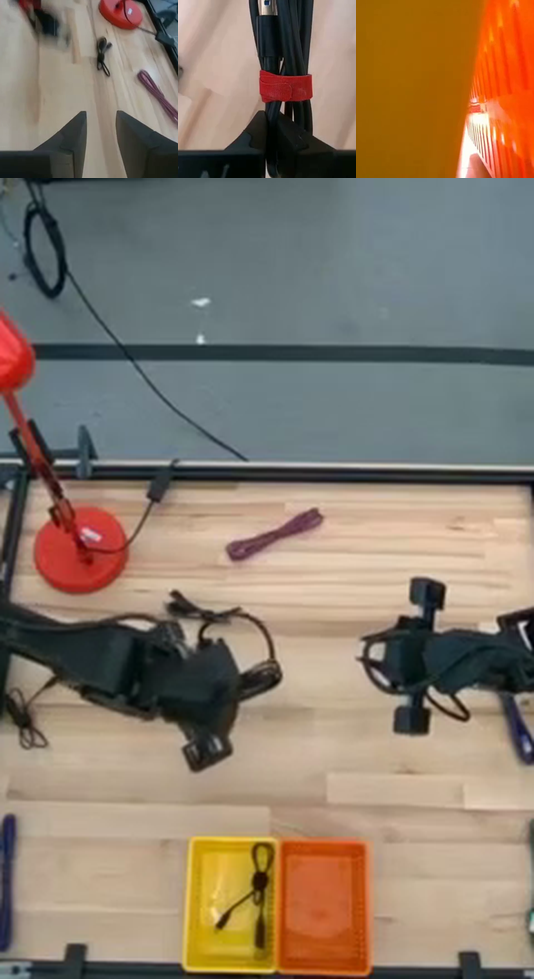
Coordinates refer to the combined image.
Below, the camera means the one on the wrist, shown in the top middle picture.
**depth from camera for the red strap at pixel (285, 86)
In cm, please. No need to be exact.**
Approximately 9 centimeters.

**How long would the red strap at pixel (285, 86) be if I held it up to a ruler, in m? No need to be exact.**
Approximately 0.03 meters.

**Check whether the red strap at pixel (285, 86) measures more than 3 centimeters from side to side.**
No.

